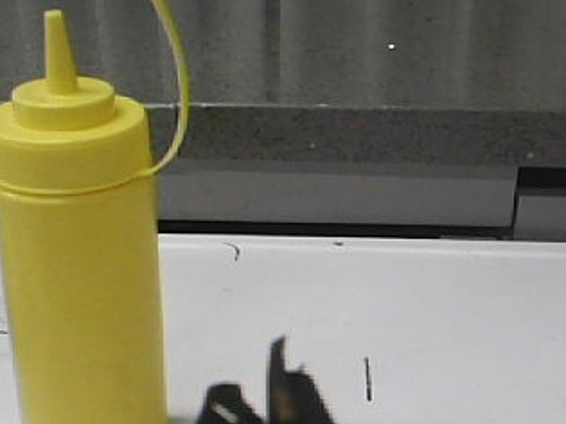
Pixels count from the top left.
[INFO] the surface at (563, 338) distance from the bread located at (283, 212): bread not visible
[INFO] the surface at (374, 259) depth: 0.579 m
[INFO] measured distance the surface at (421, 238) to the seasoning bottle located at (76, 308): 0.337 m
